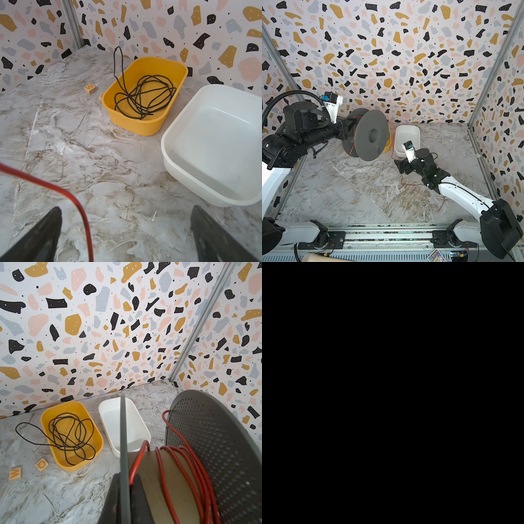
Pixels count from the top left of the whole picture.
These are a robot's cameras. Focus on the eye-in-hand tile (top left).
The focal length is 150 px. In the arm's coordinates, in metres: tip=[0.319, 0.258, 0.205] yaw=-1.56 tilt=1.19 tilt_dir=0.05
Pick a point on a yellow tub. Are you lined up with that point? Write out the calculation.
Yellow tub: pixel (147, 60)
Where the gripper would land if it went straight down: (136, 245)
Gap right in the picture ~ 0.061 m
Gap up in the picture ~ 0.429 m
Picture right, in the arm's axes = (cos(yaw), sin(yaw)) = (cos(-1.56), sin(-1.56)) = (0.011, -1.000)
Picture up, in the arm's axes = (-sin(yaw), cos(yaw)) = (1.000, 0.011)
Move = gap right * picture right + gap up * picture up = 0.061 * (0.011, -1.000) + 0.429 * (1.000, 0.011) = (0.430, -0.056) m
New position = tip + move = (0.319, 0.258) + (0.430, -0.056) = (0.749, 0.202) m
Distance to move = sqrt(0.430**2 + (-0.056)**2) = 0.434 m
Lined up (within 0.02 m)? 0.434 >= 0.02, so no
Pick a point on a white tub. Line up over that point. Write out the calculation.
White tub: pixel (170, 136)
Where the gripper would land if it went straight down: (136, 245)
Gap right in the picture ~ 0.078 m
Gap up in the picture ~ 0.159 m
Picture right, in the arm's axes = (cos(yaw), sin(yaw)) = (cos(-1.56), sin(-1.56)) = (0.011, -1.000)
Picture up, in the arm's axes = (-sin(yaw), cos(yaw)) = (1.000, 0.011)
Move = gap right * picture right + gap up * picture up = 0.078 * (0.011, -1.000) + 0.159 * (1.000, 0.011) = (0.160, -0.076) m
New position = tip + move = (0.319, 0.258) + (0.160, -0.076) = (0.479, 0.182) m
Distance to move = sqrt(0.160**2 + (-0.076)**2) = 0.177 m
Lined up before the move (within 0.02 m)? 0.177 >= 0.02, so no
